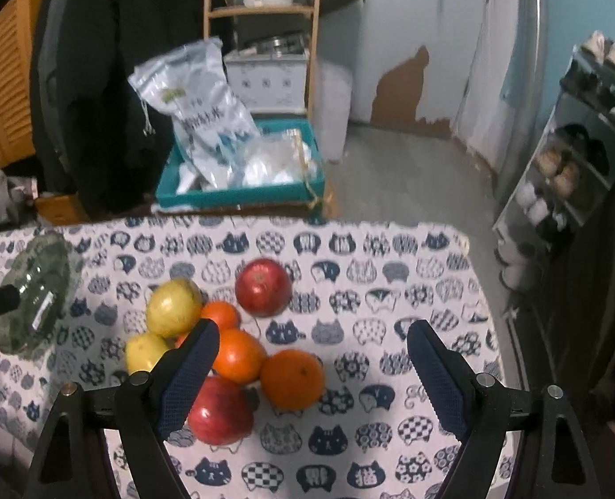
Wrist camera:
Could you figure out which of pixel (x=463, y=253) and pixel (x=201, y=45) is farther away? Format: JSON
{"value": "pixel (x=201, y=45)"}
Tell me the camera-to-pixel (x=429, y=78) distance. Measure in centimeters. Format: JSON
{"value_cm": 125.7}
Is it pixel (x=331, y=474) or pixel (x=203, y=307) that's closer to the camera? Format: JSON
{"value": "pixel (x=331, y=474)"}
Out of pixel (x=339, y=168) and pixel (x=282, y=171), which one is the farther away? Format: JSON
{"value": "pixel (x=339, y=168)"}
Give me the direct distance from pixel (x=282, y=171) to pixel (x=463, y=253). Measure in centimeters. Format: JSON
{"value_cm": 37.7}
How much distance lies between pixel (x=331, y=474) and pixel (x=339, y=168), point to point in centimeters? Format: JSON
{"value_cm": 117.3}
